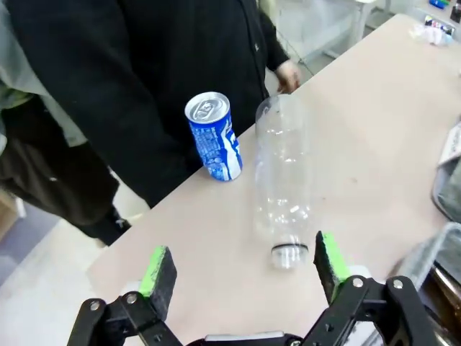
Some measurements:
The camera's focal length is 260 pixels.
<question>How about the SWEAT can located at (207, 111), does it exceed 0.074 meters across?</question>
<answer>no</answer>
<question>Depth estimate for the SWEAT can located at (207, 111), please. Report lengths in meters. Tell me briefly.</question>
<answer>Somewhere near 0.289 meters.</answer>
